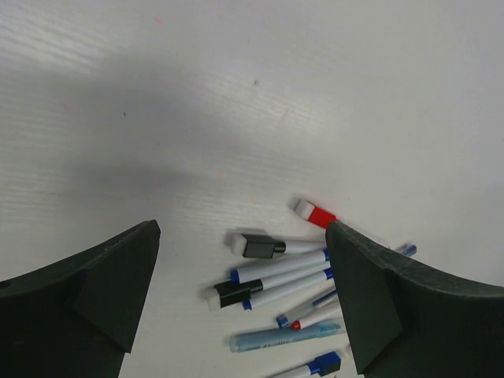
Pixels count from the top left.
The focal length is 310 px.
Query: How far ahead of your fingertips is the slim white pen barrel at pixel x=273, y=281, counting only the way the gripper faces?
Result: Roughly 1.1 cm.
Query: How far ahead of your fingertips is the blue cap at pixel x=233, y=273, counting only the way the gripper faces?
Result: Roughly 1.1 cm.
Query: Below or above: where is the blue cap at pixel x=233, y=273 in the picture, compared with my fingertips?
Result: In the picture, the blue cap at pixel x=233, y=273 is below the fingertips.
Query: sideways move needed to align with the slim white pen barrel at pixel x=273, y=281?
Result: 2.0 cm right, approximately.
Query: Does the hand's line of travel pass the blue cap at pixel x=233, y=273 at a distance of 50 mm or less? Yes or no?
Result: no
